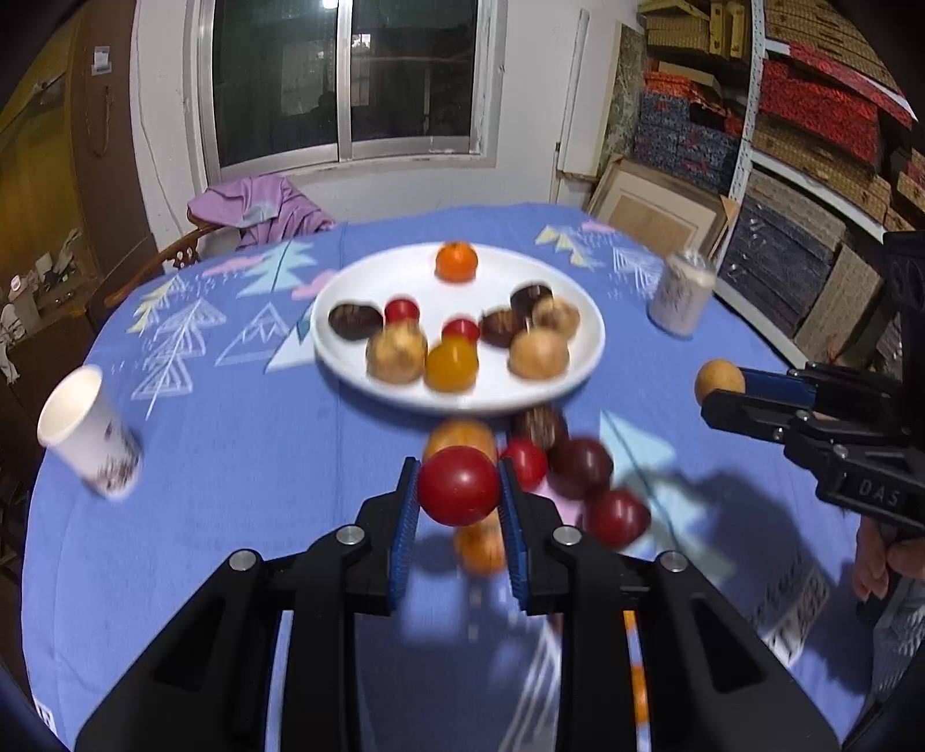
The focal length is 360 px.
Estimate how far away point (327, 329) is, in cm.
28.4
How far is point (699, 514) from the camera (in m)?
0.197
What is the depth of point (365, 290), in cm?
34.6
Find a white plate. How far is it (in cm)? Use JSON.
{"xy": [387, 275], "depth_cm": 36.7}
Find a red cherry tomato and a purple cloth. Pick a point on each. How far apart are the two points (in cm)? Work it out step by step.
Red cherry tomato: at (457, 484), depth ≈ 10.5 cm
Purple cloth: at (267, 207), depth ≈ 81.7 cm
Gap in the image plane ≈ 74.9 cm
Depth gap = 81.7 − 10.5 = 71.2 cm
Total distance = √(gap in the image plane² + depth gap²) = √(74.9² + 71.2²) = 103.3 cm
